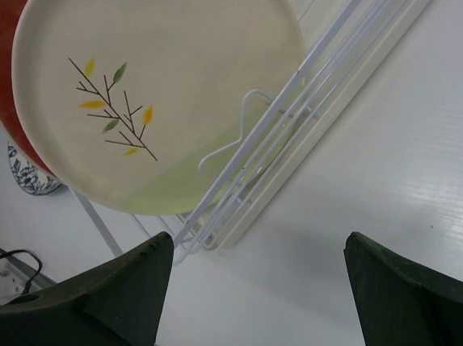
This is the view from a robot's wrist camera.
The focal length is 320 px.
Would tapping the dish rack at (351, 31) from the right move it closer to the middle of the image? Yes
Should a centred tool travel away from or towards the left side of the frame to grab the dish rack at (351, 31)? Away from
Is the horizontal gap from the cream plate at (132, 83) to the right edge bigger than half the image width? Yes
